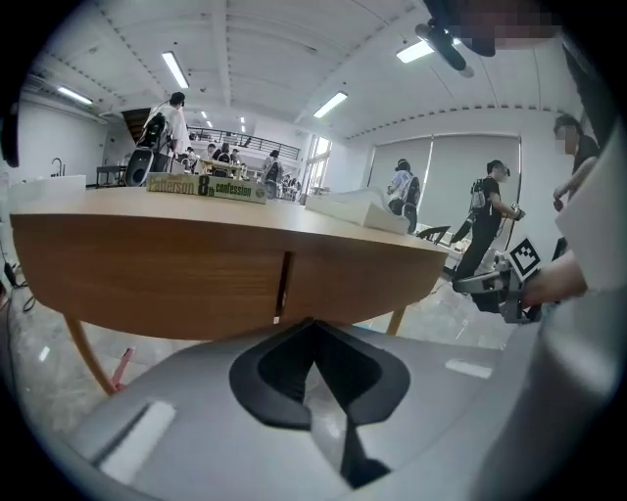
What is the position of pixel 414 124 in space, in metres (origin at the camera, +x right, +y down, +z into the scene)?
(2.277, -2.737, 2.336)

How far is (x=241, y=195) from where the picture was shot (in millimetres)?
250

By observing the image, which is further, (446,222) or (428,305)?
(446,222)

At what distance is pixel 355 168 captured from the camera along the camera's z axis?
4153mm

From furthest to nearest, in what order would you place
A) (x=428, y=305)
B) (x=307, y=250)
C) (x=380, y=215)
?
(x=428, y=305), (x=380, y=215), (x=307, y=250)

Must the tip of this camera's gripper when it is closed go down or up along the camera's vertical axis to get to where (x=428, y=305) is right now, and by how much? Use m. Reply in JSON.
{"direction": "down", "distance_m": 0.398}

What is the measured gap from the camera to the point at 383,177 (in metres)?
3.497

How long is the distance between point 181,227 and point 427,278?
36.6cm

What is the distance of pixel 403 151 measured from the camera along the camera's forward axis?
2.890 meters

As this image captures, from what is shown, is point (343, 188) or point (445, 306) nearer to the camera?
point (445, 306)

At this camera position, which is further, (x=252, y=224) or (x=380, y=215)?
(x=380, y=215)

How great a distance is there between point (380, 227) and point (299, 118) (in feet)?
15.160

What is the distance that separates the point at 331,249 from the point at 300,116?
15.385 feet

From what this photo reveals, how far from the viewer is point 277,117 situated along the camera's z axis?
10.733ft

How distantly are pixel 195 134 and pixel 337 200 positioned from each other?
28.529 feet

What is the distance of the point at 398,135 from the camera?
9.130ft

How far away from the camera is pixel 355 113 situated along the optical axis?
283.0 centimetres

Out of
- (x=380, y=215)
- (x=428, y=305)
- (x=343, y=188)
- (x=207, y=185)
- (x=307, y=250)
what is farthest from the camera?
(x=343, y=188)

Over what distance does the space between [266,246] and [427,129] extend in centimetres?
402.2

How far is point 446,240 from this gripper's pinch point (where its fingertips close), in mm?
3183

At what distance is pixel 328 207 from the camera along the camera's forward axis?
36.2 cm

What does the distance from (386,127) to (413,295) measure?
14.976 feet

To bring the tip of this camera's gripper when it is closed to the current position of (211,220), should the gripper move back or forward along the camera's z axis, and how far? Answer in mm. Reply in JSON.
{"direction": "back", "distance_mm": 32}

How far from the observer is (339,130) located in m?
3.858

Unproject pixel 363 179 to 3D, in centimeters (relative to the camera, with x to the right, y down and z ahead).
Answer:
(147.0, -194.6, 392.0)

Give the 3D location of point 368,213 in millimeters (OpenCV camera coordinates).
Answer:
(105, -62, 264)

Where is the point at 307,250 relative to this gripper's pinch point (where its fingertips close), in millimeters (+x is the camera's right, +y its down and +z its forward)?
(-12, -50, 3)
